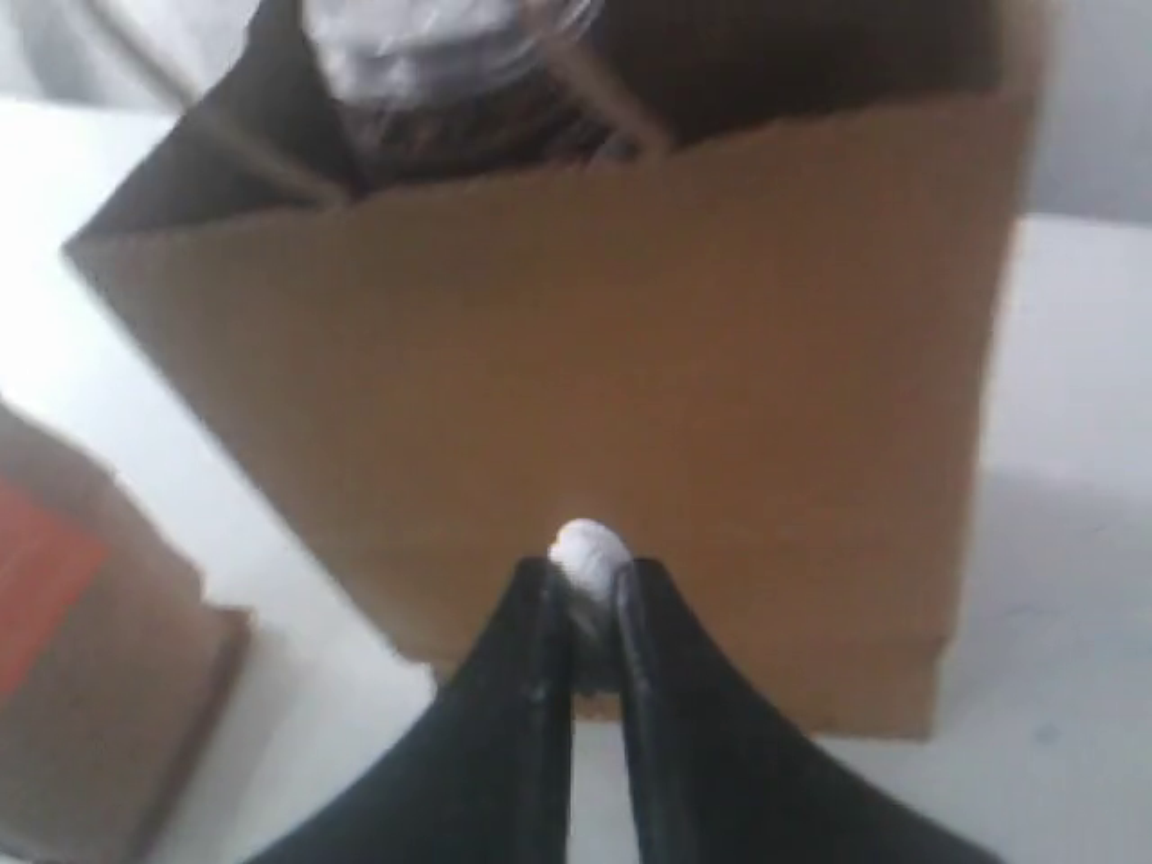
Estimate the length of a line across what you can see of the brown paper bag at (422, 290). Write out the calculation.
True size ~ 21.5 cm
Edges: (72, 237), (983, 375)
Size in the image = sqrt((983 - 72)**2 + (375 - 237)**2) = 921 px
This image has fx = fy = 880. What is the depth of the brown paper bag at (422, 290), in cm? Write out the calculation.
Distance = focal length * true size / size in the image = 880 * 21.5 / 921 = 20.5 cm
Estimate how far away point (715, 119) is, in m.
0.318
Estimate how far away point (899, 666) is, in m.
0.309
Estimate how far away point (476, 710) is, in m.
0.081
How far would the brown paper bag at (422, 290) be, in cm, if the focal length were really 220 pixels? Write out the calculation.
Distance = focal length * true size / size in the image = 220 * 21.5 / 921 = 5.1 cm
